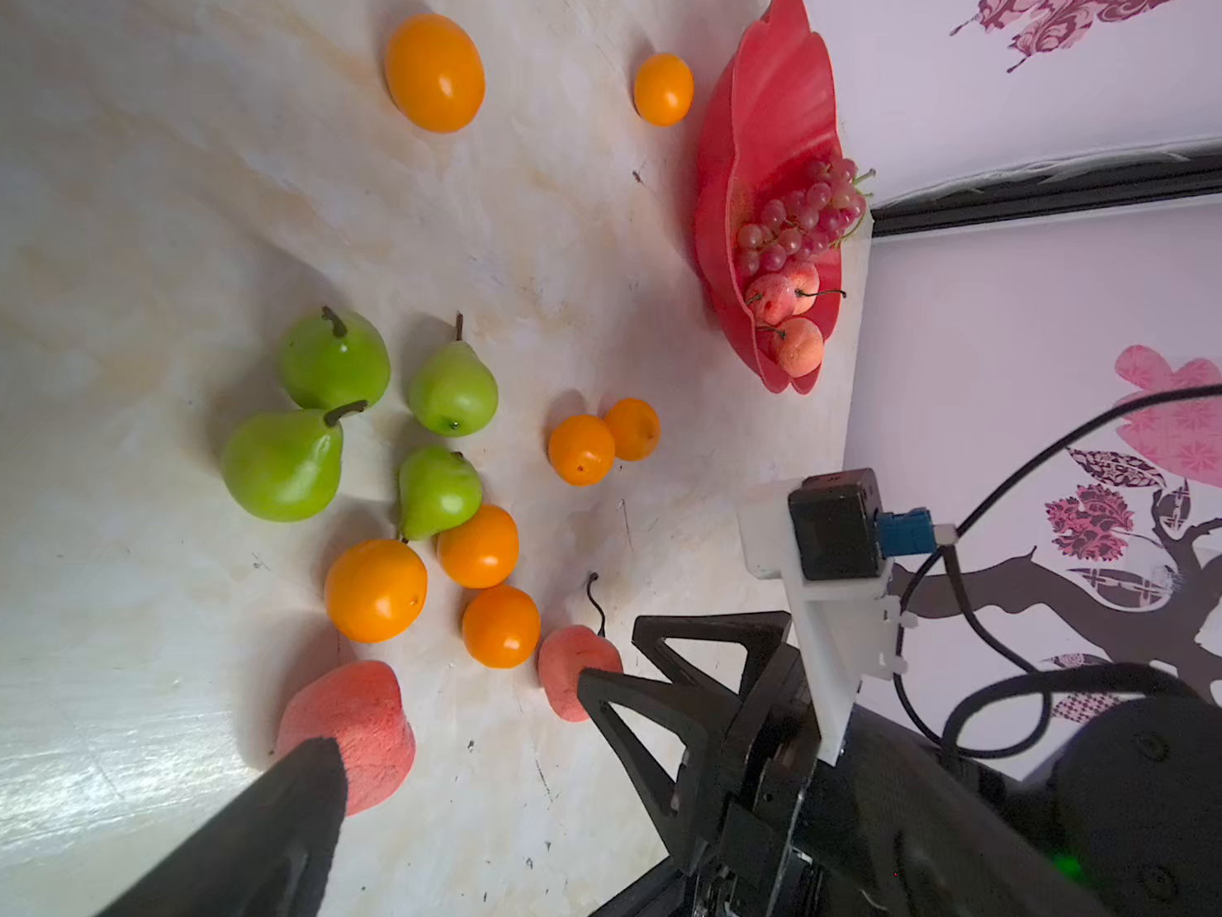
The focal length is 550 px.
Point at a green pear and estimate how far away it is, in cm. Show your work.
Location: (453, 398)
Edge pixels: (429, 361), (496, 408)
Apparent size = √((496 − 429)² + (408 − 361)²) = 82 px
Real size ≈ 2.9 cm
Distance from the camera = focal length × real size ÷ apparent size = 550 × 2.9 ÷ 82 = 19.5 cm
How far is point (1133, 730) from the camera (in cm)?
13.3
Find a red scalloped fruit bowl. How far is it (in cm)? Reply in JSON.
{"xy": [773, 105], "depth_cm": 42.9}
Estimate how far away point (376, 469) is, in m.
0.203
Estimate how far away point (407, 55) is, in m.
0.180
